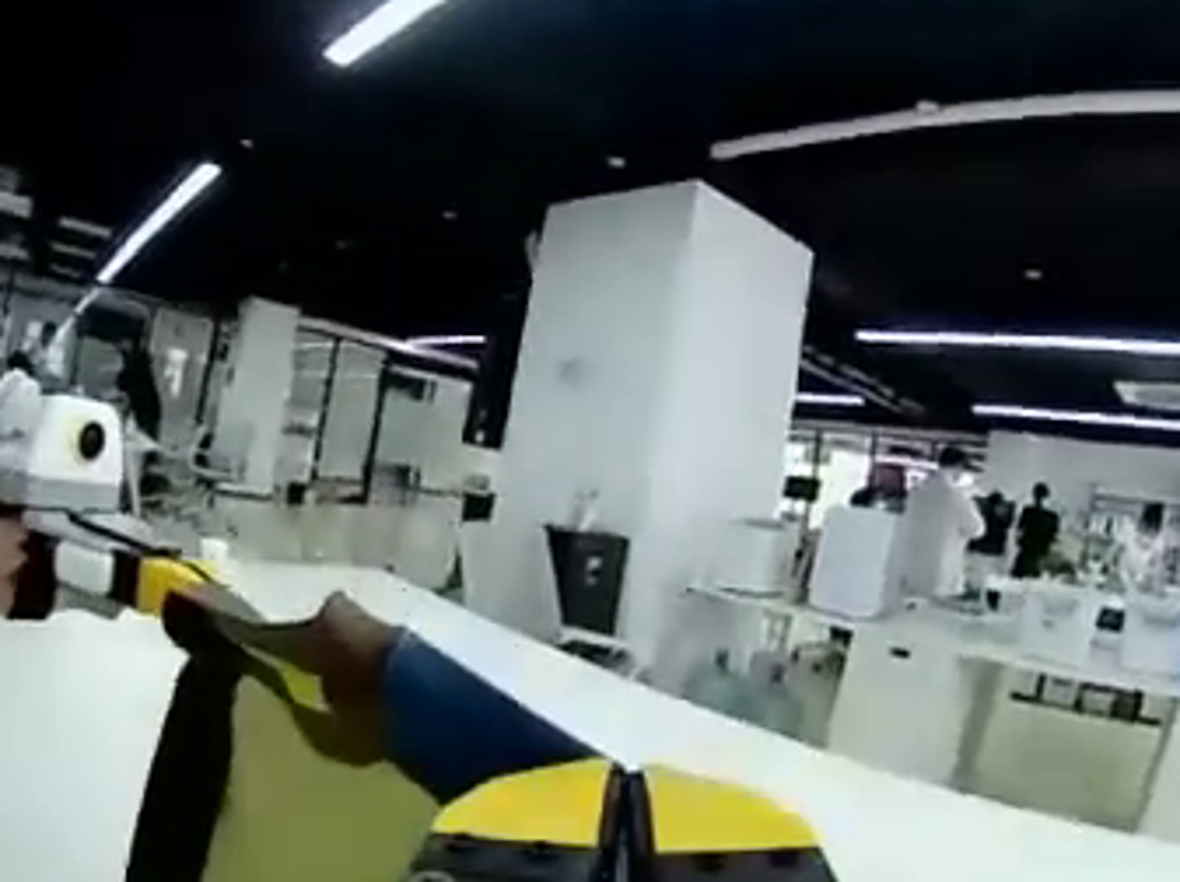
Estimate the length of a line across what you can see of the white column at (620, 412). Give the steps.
Physical size: about 135.7 cm
Edges: (515, 387), (781, 452)
Size in pixels = sqrt((781 - 515)^2 + (452 - 387)^2) = 274 px
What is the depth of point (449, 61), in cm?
283.2
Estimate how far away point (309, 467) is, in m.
6.002
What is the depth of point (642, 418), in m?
3.148
